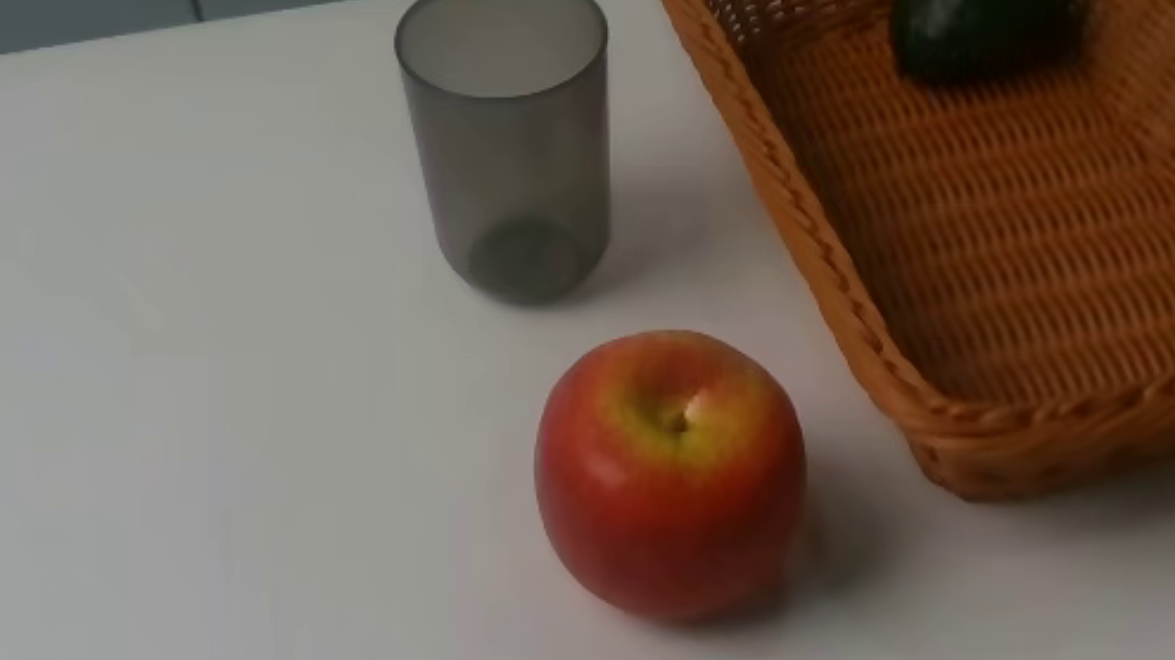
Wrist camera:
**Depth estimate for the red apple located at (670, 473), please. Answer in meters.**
0.376 meters

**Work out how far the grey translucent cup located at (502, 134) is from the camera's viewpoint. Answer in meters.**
0.443 meters

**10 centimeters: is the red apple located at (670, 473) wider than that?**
no

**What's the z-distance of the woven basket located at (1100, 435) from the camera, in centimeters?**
39.1 centimeters

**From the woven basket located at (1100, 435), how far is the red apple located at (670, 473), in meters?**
0.118 meters

